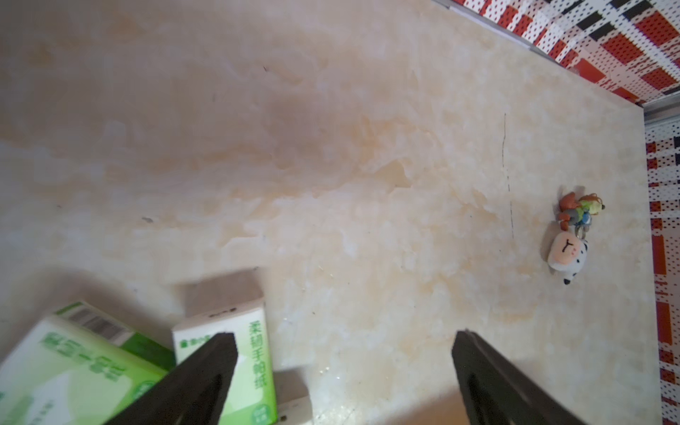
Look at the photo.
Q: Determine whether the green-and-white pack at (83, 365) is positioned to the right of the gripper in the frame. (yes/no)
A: No.
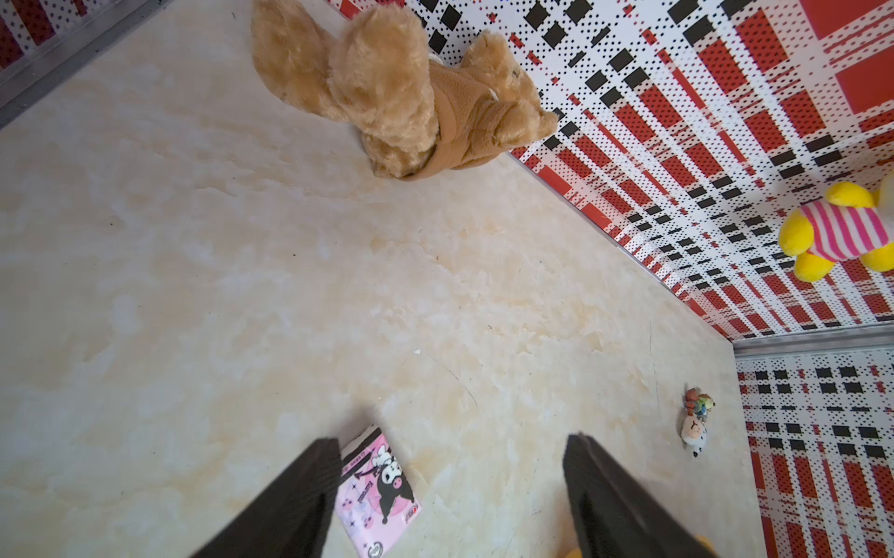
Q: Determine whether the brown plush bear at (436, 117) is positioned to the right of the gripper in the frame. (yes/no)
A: No.
